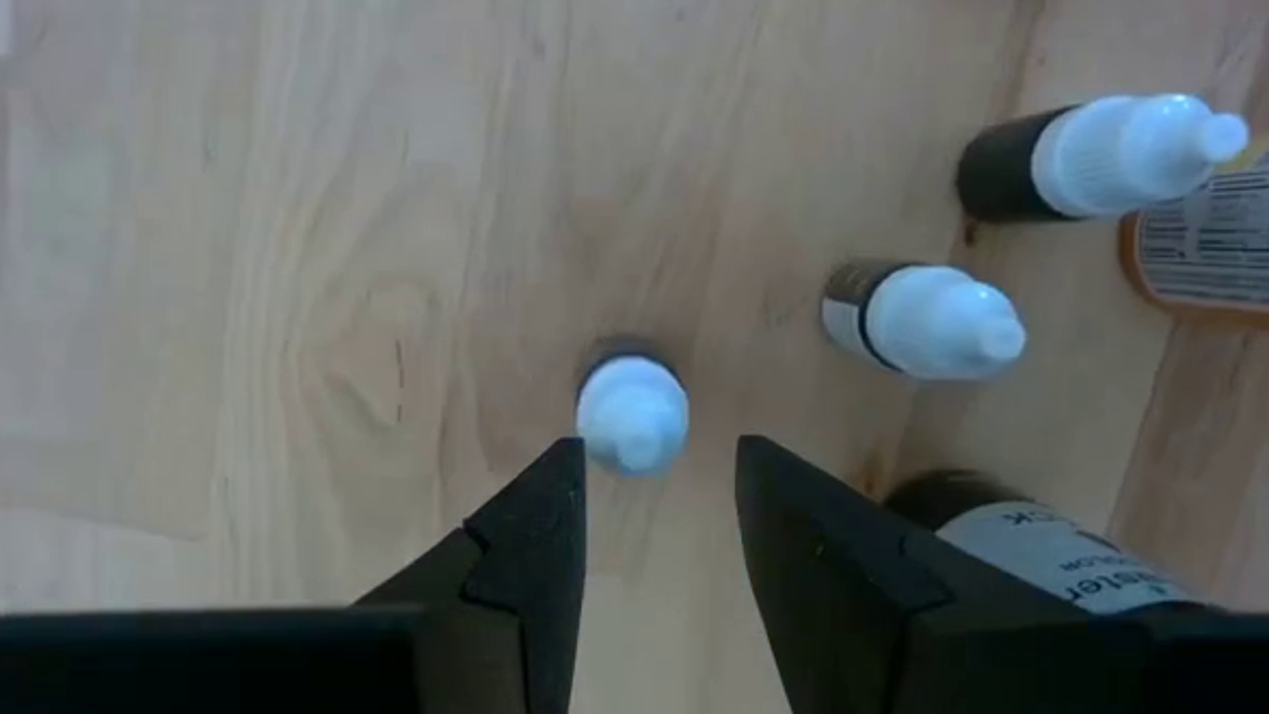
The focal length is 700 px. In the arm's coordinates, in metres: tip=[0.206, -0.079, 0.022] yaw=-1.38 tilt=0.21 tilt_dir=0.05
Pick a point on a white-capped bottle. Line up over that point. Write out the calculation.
White-capped bottle: at (632, 410)
Spot straight below the gripper: (656, 460)
Offset right in the picture ≈ -0.003 m
Offset up in the picture ≈ 0.009 m
Picture right, in the arm's axes = (cos(yaw), sin(yaw)) = (cos(-1.38), sin(-1.38)) = (0.190, -0.982)
Picture up, in the arm's axes = (-sin(yaw), cos(yaw)) = (0.982, 0.190)
Move = offset right * picture right + offset up * picture up = -0.003 * (0.190, -0.982) + 0.009 * (0.982, 0.190) = (0.008, 0.005) m
Goal = tip + move = (0.206, -0.079) + (0.008, 0.005) = (0.214, -0.074) m
Distance to move = sqrt(0.008^2 + 0.005^2) = 0.009 m
Lined up before the move (within 0.02 m)? 0.009 < 0.02, so yes
